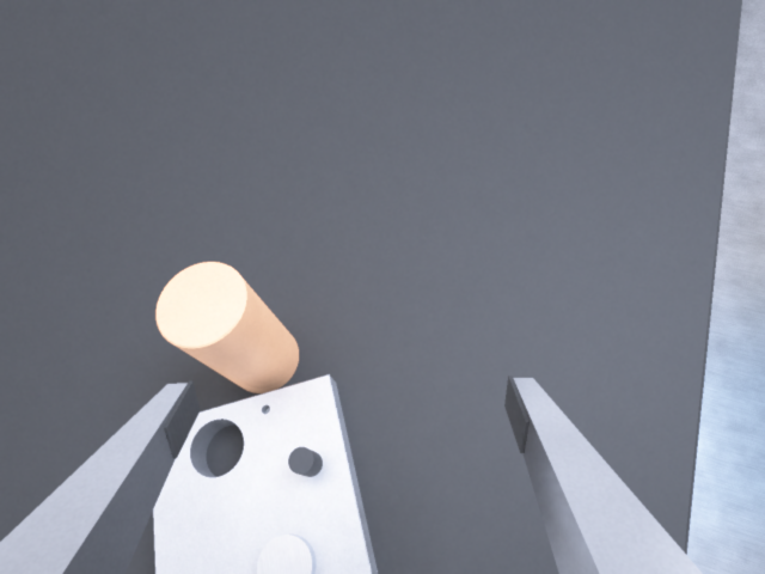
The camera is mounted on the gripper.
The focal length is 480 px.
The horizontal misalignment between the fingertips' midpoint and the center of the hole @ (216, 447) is 82 millimeters.
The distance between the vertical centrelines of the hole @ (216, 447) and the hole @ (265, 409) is 28 millimeters.
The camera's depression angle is 64°.
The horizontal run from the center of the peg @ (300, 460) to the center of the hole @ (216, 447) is 46 millimeters.
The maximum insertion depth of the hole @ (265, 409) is 6 millimeters.
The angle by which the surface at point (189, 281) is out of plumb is 90°.
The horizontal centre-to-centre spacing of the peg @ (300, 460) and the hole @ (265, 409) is 34 millimeters.
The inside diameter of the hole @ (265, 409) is 4 millimeters.
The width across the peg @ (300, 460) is 11 millimeters.
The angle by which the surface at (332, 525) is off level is 0°.
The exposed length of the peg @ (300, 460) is 17 millimeters.
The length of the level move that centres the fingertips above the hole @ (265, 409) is 62 millimeters.
